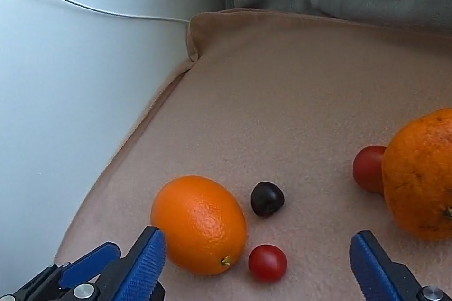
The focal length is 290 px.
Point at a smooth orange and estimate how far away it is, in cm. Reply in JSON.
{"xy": [201, 221], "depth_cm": 17.0}
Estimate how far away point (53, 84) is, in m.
0.244
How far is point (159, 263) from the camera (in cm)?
10.4
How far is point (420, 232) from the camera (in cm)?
12.7
